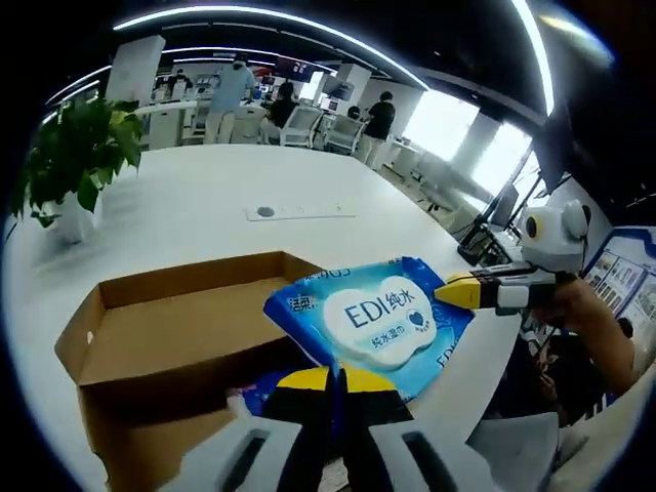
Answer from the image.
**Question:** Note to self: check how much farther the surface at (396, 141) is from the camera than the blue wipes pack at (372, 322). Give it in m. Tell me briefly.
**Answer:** The surface at (396, 141) is farther by 3.46 metres.

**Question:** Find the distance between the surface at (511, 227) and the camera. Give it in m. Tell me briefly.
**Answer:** 1.31 metres from the camera.

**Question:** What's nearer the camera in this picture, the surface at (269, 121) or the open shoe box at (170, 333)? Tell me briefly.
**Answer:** Looks like the open shoe box at (170, 333).

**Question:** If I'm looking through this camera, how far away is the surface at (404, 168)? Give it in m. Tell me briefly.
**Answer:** Looks like 4.00 metres.

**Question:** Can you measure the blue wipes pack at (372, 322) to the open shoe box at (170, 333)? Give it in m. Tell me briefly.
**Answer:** It comes to 0.19 metres.

